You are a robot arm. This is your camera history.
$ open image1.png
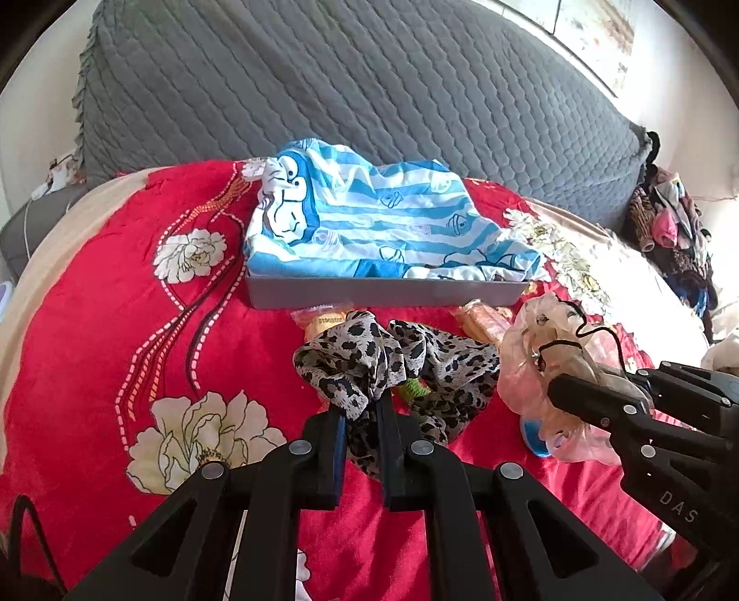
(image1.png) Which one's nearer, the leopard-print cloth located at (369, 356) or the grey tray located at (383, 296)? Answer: leopard-print cloth
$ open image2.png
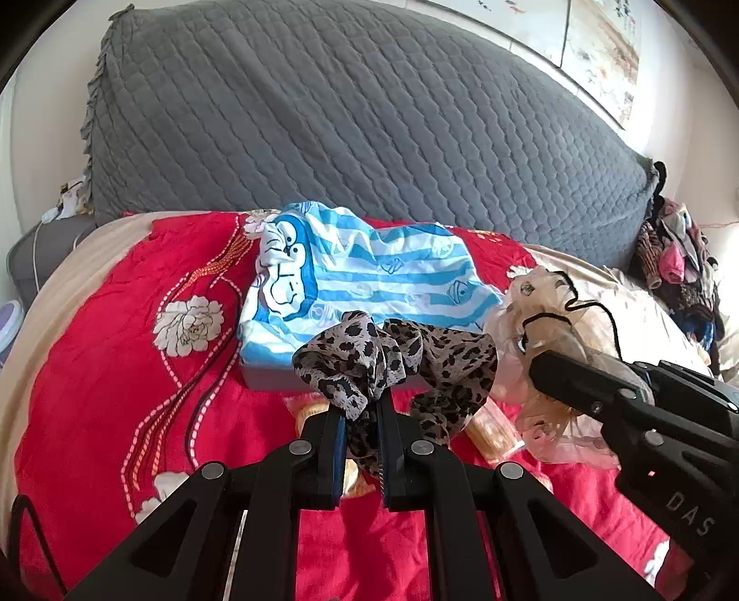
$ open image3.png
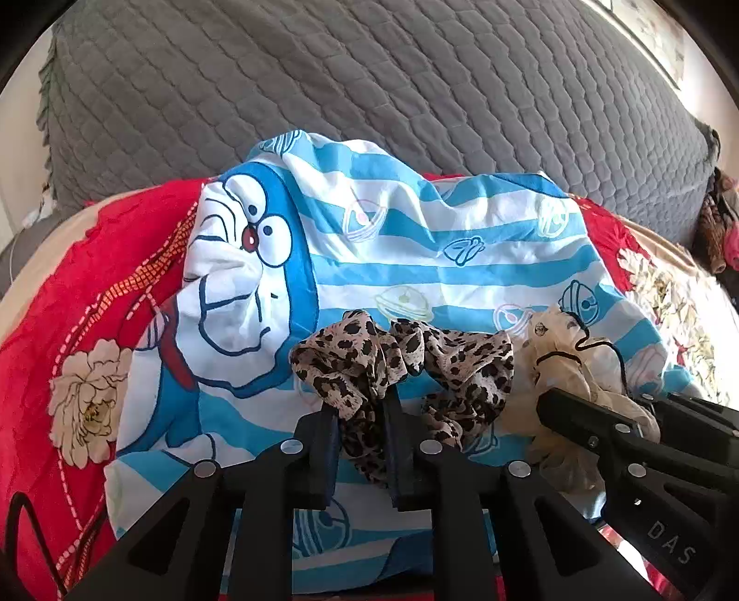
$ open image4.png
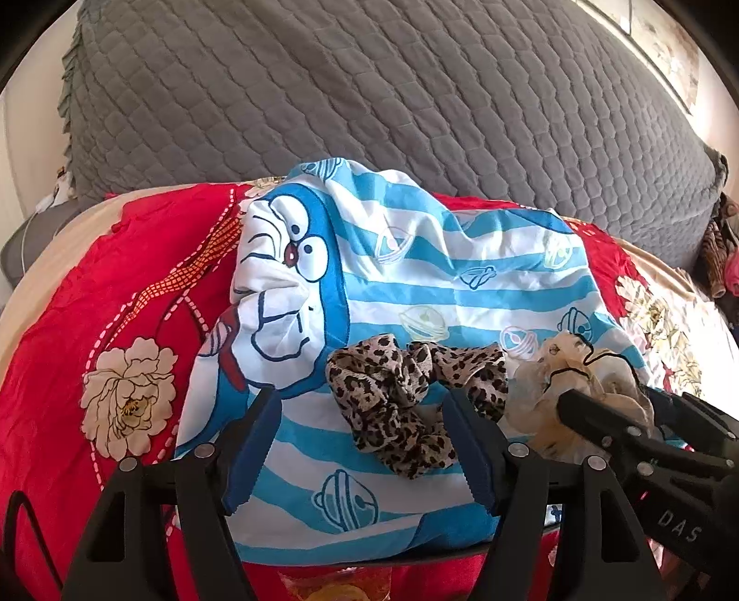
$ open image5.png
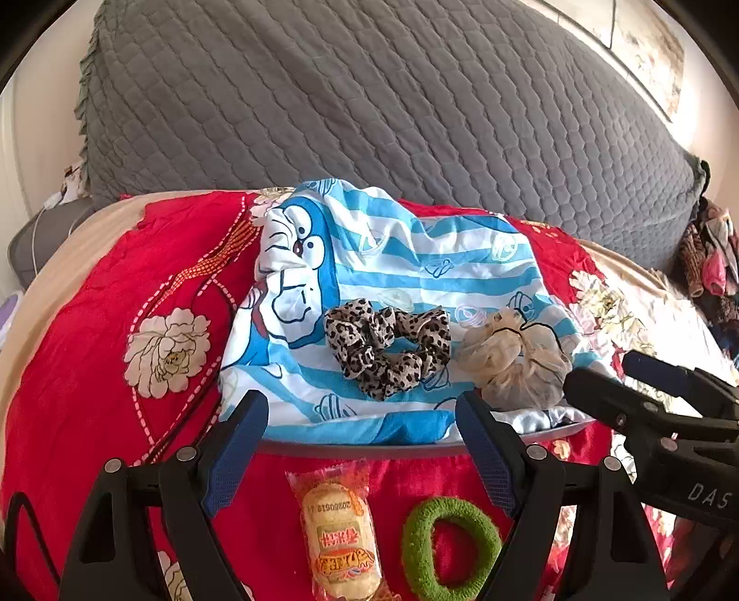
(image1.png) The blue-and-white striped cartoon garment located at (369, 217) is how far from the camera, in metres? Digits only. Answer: 0.392
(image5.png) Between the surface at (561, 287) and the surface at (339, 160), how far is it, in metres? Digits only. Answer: 0.423
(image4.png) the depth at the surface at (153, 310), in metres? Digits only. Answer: 0.177
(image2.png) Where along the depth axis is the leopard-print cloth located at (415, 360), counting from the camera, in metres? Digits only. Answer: 0.115
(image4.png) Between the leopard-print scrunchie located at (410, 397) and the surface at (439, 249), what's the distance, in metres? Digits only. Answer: 0.128
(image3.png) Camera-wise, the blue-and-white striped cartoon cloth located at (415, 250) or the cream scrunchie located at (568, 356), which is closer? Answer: cream scrunchie
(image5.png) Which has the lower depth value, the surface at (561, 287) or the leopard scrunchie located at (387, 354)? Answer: leopard scrunchie located at (387, 354)
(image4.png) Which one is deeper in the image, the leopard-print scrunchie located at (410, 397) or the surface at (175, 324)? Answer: surface at (175, 324)
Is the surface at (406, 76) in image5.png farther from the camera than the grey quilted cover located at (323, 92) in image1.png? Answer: No.
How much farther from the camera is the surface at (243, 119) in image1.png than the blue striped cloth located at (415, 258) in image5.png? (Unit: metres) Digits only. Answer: 0.181
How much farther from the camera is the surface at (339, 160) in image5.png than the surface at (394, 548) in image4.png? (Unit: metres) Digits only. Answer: 0.394
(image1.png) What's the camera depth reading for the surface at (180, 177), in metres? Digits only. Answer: 0.377
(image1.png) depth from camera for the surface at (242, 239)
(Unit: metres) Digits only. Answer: 0.304
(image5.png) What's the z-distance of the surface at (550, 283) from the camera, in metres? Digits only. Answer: 0.352
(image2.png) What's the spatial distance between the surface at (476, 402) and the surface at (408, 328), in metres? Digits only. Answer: 0.049
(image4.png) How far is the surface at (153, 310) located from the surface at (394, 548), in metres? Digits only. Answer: 0.221
